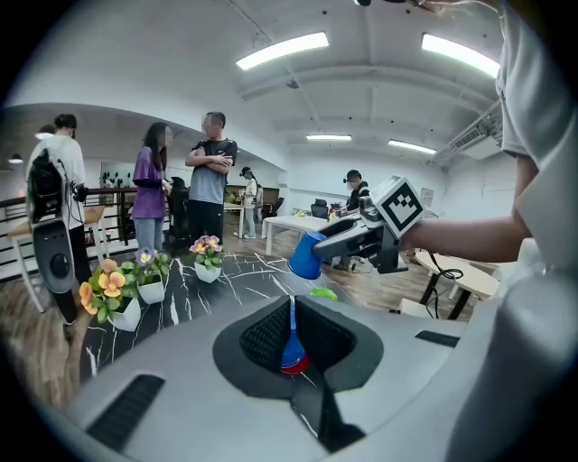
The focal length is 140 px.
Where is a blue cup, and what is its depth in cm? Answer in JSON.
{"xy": [303, 263], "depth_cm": 23.5}
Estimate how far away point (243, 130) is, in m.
2.884
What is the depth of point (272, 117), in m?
3.382
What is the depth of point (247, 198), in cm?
289.1
